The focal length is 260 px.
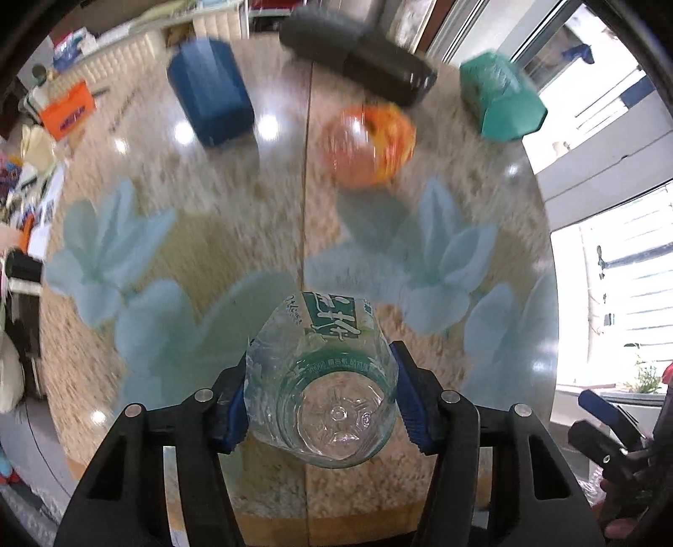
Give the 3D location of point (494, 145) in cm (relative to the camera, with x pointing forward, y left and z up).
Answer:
(25.6, -21.4, 17.6)

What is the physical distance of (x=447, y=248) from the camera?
8.67 inches

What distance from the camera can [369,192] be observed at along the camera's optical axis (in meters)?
0.217

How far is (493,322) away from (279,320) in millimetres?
217

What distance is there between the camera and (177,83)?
0.153 metres

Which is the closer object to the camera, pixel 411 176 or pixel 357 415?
pixel 357 415

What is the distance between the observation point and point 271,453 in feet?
0.570

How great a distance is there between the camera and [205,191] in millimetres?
197

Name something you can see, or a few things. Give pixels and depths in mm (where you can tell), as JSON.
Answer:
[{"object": "clear cut-bottle cup", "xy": [321, 378]}, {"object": "floral stone counter", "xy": [253, 236], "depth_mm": 197}]

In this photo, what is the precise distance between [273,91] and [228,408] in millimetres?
289

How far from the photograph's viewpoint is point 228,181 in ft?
0.658

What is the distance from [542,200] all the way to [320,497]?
44.2cm

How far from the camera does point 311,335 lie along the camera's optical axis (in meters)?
0.096

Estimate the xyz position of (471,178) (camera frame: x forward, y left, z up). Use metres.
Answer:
(0.238, -0.154, 0.111)

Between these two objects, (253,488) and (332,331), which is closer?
(332,331)

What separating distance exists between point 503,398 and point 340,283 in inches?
8.47

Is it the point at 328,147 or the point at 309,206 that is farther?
the point at 309,206

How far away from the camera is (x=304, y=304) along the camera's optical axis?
107mm
